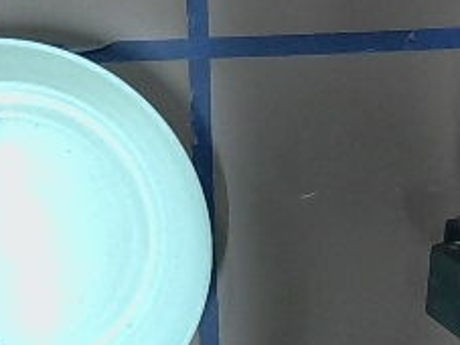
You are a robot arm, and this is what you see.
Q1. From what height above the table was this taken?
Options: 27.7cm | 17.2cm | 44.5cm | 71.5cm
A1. 44.5cm

